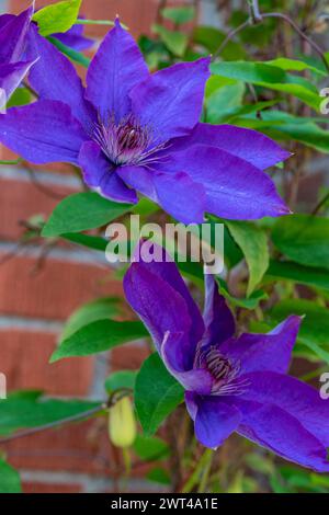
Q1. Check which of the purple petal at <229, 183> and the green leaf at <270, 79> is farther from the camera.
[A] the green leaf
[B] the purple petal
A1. [A] the green leaf

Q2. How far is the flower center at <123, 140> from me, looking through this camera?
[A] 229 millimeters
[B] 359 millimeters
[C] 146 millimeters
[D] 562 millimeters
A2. [D] 562 millimeters

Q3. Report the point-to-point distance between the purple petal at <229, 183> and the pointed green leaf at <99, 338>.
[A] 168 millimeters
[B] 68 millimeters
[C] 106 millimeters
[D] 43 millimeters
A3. [A] 168 millimeters

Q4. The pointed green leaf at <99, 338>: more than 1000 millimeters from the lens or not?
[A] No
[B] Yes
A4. [A] No

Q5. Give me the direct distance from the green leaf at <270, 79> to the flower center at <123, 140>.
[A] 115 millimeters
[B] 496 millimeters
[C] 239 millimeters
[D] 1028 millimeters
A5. [A] 115 millimeters

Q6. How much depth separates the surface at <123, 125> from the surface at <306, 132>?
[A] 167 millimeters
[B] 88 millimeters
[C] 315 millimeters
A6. [B] 88 millimeters

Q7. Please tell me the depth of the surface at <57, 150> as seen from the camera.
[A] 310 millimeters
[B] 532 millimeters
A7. [B] 532 millimeters

